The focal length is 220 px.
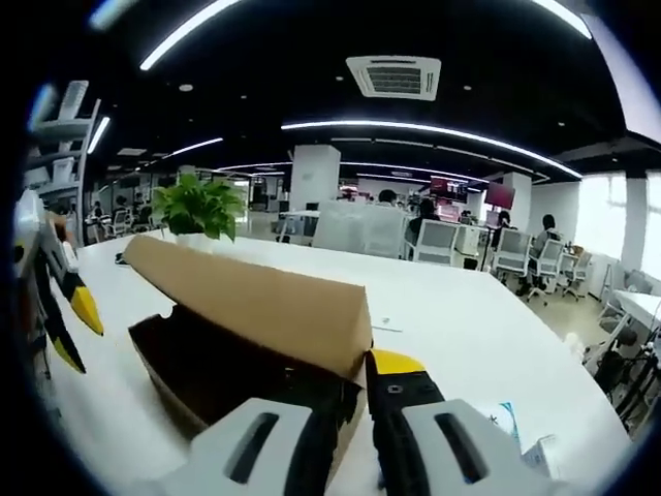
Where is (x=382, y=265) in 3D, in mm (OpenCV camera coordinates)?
(151, 53, 878)

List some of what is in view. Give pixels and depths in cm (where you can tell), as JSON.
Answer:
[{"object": "pack", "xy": [507, 419]}, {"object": "table", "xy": [465, 332], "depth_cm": 41.4}, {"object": "box lid", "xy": [258, 295]}, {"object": "potted plant", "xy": [198, 207], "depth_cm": 57.6}]

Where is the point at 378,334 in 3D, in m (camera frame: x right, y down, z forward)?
(0.065, 0.163, 0.408)

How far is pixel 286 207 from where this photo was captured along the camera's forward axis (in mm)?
5397

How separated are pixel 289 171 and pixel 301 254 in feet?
16.237

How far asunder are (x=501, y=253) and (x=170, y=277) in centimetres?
298.0

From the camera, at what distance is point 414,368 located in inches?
3.30

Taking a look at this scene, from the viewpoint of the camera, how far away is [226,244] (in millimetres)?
990

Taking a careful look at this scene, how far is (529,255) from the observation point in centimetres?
214.1

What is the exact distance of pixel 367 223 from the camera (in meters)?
1.125

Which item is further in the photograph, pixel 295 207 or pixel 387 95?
pixel 295 207

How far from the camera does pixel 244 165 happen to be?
4948 millimetres

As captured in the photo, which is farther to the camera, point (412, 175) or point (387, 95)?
point (412, 175)

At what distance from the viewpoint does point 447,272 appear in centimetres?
85.3

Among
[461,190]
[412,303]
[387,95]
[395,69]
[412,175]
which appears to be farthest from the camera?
[412,175]

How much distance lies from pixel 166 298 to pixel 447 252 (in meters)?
2.452

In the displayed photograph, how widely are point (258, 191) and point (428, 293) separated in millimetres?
5429

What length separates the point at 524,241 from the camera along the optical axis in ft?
6.784
